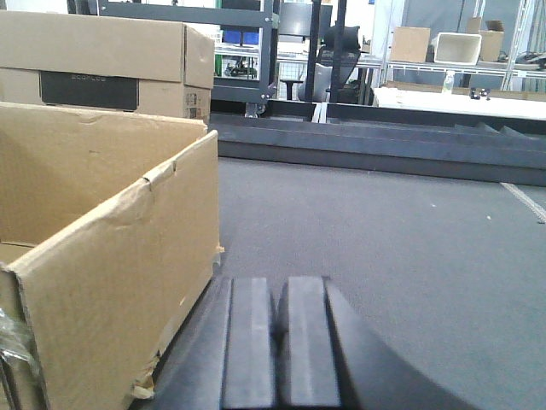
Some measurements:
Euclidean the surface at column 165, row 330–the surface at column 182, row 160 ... 159 mm
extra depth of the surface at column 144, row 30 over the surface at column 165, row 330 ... 541 mm
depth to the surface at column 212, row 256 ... 503 mm
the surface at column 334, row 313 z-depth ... 89 mm
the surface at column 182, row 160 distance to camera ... 377 mm
